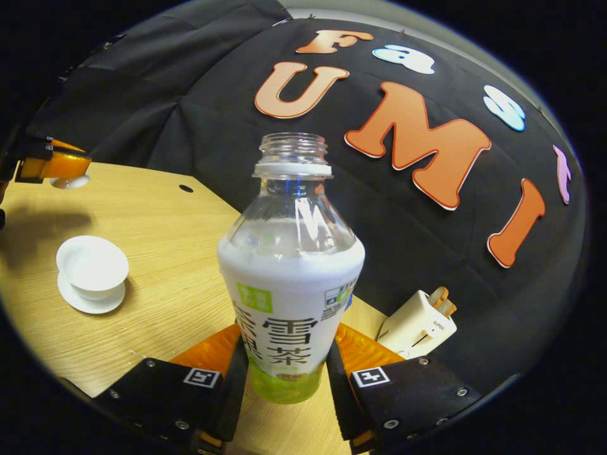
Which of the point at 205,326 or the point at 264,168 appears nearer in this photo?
the point at 264,168

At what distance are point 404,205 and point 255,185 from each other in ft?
1.424

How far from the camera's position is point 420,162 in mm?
393

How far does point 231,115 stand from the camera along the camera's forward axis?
1.762 ft

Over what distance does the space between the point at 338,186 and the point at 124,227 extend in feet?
1.570

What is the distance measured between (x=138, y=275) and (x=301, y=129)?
0.526 metres

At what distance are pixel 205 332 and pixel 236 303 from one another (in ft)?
0.663

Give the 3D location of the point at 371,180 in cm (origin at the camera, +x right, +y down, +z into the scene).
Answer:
(16.1, -12.5, 44.9)

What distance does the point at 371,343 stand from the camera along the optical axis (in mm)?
100

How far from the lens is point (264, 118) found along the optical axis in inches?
20.68

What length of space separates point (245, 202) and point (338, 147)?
0.350 meters

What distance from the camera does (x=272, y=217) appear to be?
0.074m

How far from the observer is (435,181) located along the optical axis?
38.8cm

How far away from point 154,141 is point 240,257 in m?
0.866

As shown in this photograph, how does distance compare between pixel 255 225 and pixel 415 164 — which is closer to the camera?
pixel 255 225

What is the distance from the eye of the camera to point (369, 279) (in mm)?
502

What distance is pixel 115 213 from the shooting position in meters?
0.268

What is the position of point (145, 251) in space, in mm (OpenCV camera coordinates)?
(-259, 43, 259)

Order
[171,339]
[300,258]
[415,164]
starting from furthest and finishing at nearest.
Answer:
[415,164] > [171,339] > [300,258]

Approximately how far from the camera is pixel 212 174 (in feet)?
2.056

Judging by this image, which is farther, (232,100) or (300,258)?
(232,100)

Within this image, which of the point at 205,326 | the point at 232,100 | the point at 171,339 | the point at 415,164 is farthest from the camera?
the point at 232,100

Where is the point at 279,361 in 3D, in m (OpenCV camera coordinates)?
(-0.010, 0.078, 0.083)
